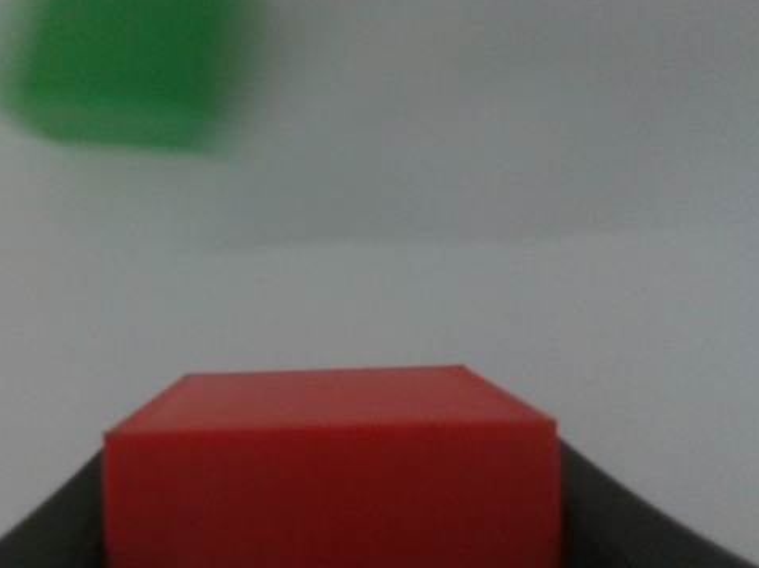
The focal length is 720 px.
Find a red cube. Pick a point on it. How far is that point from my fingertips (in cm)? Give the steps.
Where the fingertips would meet: pixel (335, 458), depth ~ 11.9 cm
Red cube: pixel (357, 466), depth ~ 10.4 cm
Forward = object depth - fingertip depth = 10.4 - 11.9 = -1.5 cm
Right of the fingertips ~ 0.3 cm
Down from the fingertips ~ -0.2 cm
Distance = sqrt(forward**2 + right**2 + down**2) = sqrt((-1.5)**2 + 0.3**2 + (-0.2)**2) = 1.5 cm
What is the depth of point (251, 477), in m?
0.103
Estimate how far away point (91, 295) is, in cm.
21.0
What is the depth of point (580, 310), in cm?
21.6
